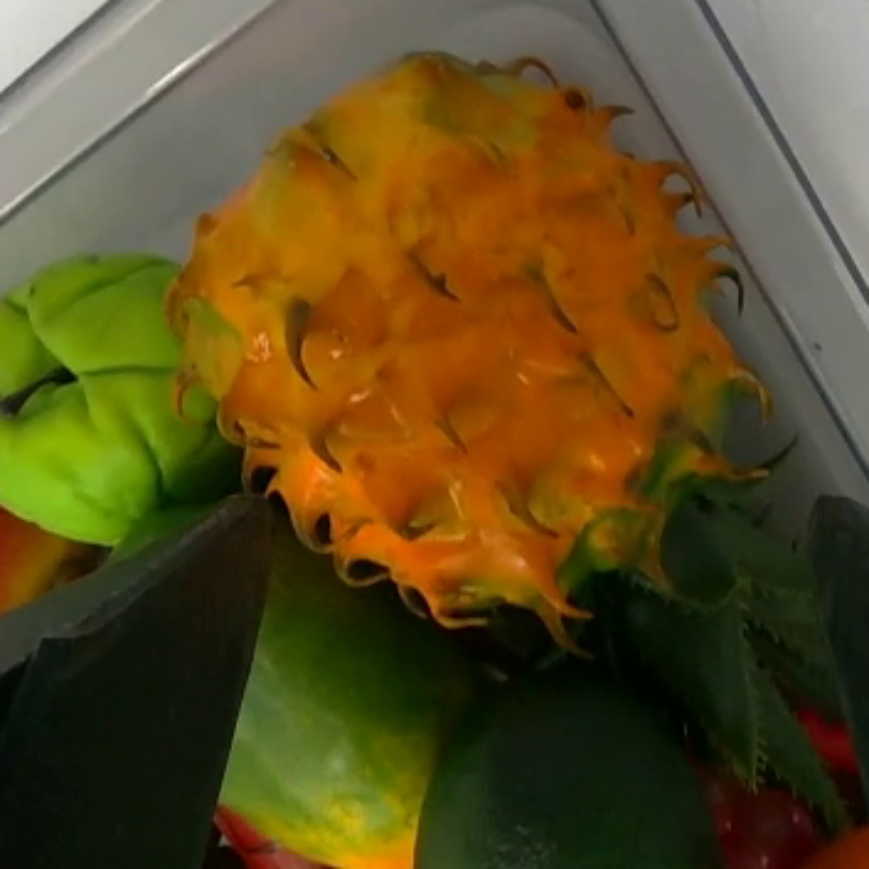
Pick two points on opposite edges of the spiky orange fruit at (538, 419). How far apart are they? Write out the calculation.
Actual span ≈ 10.2 cm
Edges: (308, 120), (663, 581)
Span in pixels = √((663 − 308)² + (581 − 120)²) = 582 px
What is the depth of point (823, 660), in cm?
21.6
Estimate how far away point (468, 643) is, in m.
0.21
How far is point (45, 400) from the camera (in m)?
0.20
